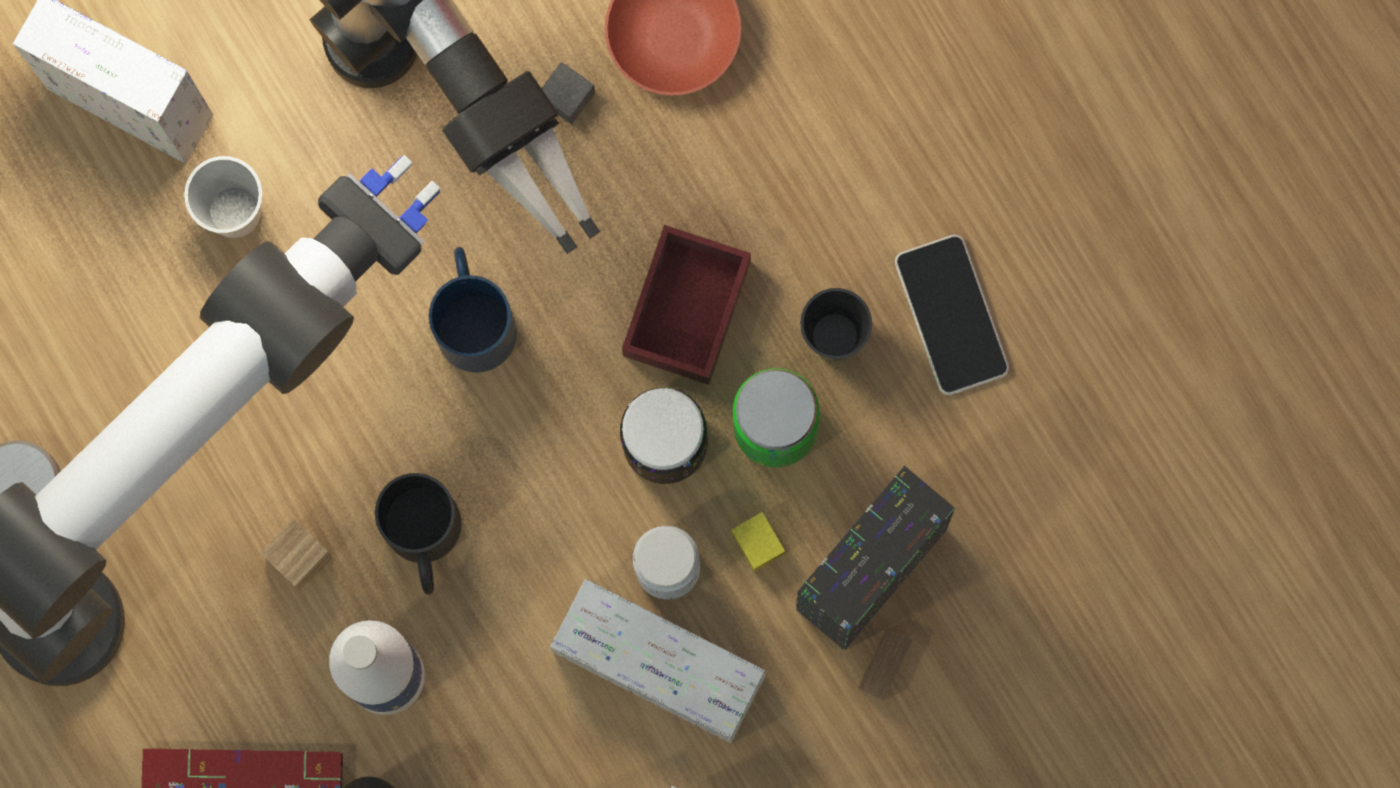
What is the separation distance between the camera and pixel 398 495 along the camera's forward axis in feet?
15.038

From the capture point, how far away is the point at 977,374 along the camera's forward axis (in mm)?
4593

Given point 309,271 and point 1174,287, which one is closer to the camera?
point 309,271

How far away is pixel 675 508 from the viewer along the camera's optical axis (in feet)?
15.051

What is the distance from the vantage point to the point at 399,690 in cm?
439.3

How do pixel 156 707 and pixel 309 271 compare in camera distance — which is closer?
pixel 309 271

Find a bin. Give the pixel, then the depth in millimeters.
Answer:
[686,304], 4611 millimeters

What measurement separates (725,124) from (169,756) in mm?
824

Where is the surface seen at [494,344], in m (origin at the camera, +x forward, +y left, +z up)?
(4.497, 0.197, 0.047)

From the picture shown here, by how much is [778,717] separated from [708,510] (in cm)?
21.3

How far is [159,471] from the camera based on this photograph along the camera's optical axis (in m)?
4.235

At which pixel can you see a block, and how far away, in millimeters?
(758, 541), 4552 millimeters

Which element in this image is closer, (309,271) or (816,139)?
(309,271)

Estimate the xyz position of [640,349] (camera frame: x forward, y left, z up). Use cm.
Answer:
(455.6, 5.8, 4.3)

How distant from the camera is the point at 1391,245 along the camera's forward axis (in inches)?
181.59

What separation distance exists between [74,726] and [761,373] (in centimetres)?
75.5

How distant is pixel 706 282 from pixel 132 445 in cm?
66.6

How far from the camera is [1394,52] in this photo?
463.8cm

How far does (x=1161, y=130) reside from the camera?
4631mm
